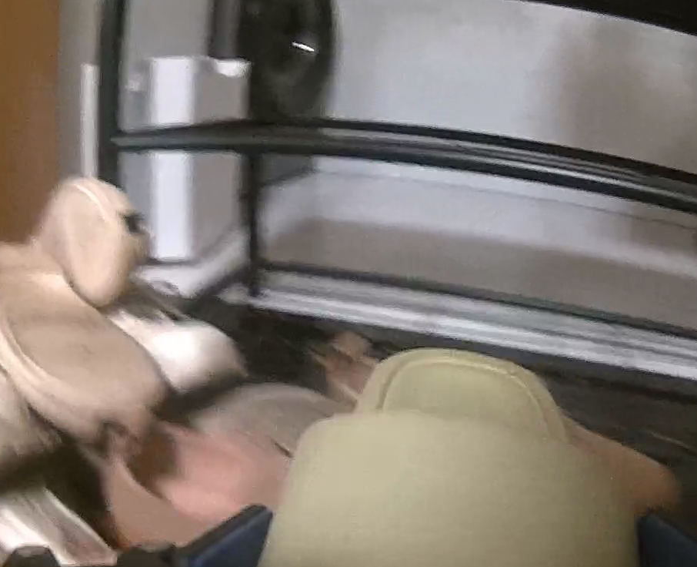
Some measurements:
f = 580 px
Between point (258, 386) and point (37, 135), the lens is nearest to point (258, 386).
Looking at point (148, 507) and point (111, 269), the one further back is point (111, 269).
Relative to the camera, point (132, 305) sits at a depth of 41.3 cm.
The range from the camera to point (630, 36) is 146.5 cm.
